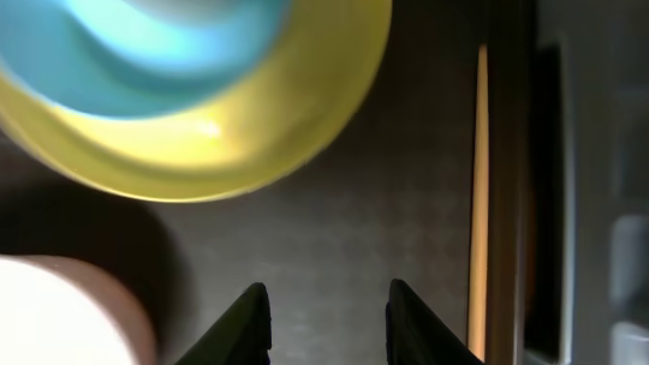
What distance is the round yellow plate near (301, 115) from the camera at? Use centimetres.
17.9 cm
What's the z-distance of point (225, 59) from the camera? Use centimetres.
17.3 cm
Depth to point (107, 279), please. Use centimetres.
17.7 cm
